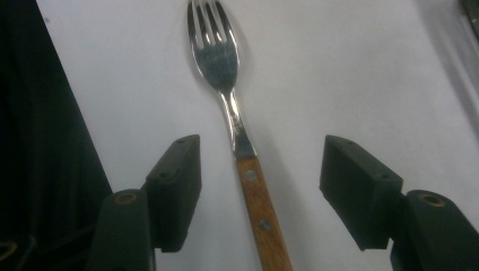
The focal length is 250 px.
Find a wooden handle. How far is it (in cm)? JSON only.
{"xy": [263, 220], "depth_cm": 11.1}
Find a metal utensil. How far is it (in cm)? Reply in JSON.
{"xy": [211, 36], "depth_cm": 14.3}
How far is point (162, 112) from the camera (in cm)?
14.8
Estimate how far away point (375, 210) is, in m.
0.07
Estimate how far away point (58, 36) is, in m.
0.15
